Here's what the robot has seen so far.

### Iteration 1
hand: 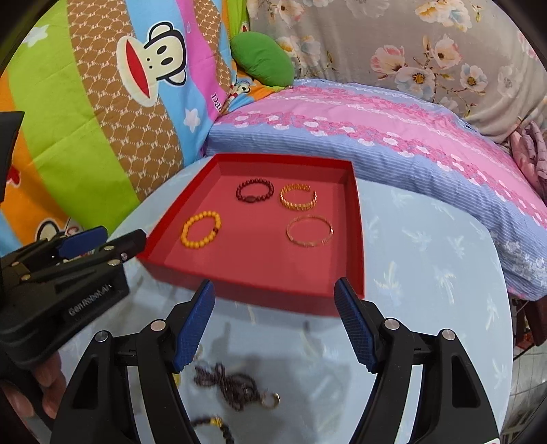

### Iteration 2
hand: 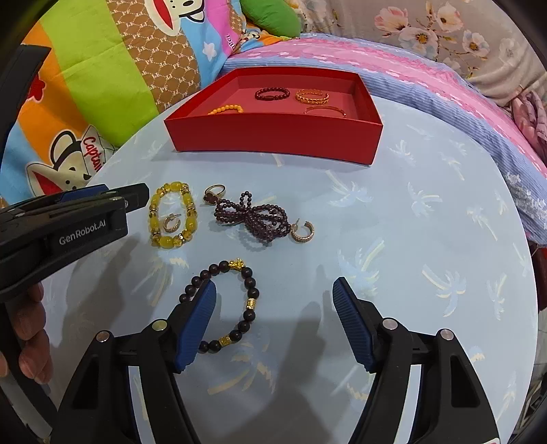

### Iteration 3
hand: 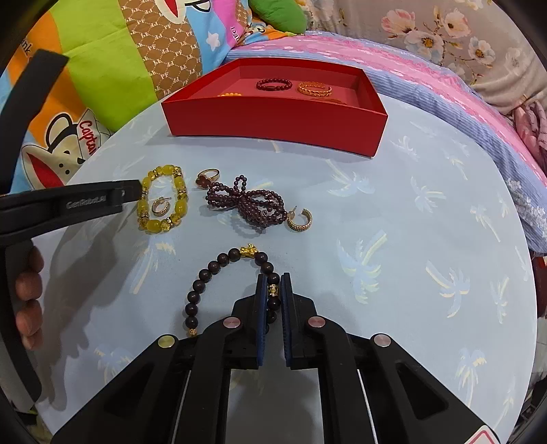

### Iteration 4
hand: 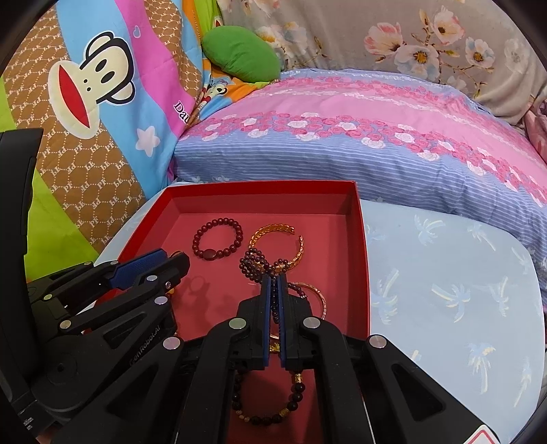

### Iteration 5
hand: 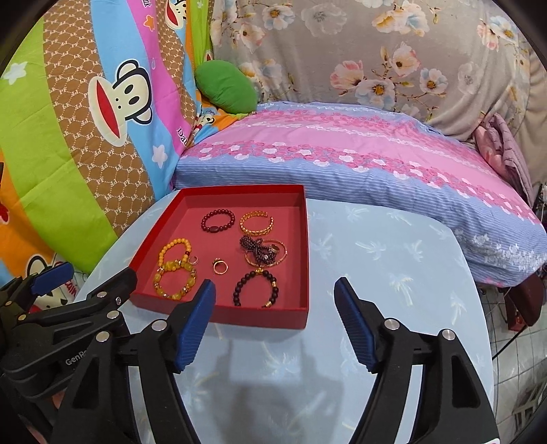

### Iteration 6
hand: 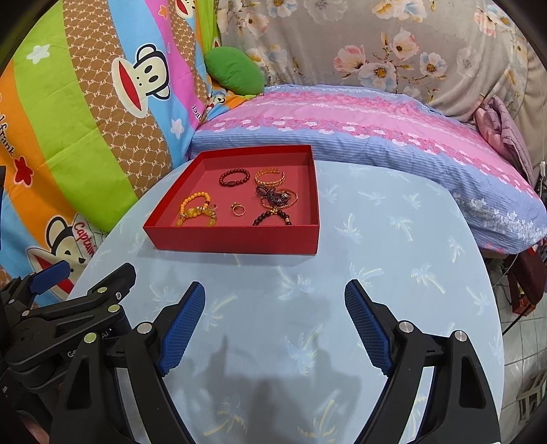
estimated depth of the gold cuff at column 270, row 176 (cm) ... 41
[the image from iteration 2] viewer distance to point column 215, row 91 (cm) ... 29
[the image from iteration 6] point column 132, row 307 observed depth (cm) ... 22
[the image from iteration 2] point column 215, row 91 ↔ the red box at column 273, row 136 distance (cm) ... 19
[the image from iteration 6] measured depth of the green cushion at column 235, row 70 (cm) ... 76
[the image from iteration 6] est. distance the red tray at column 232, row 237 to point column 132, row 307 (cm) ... 17
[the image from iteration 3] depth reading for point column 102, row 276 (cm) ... 13
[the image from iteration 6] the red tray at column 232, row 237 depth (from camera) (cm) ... 25
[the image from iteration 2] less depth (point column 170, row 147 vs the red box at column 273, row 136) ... red box at column 273, row 136
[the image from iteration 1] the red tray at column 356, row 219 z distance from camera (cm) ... 24
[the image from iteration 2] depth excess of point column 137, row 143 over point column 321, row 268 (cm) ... 13
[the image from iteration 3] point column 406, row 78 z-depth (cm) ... 34
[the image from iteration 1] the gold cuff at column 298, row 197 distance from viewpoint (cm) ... 33
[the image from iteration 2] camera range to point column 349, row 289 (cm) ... 10
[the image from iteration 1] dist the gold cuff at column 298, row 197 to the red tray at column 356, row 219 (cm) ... 12
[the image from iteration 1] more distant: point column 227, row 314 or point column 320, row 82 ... point column 320, row 82
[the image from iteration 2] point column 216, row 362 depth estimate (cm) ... 12
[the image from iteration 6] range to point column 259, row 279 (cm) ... 25
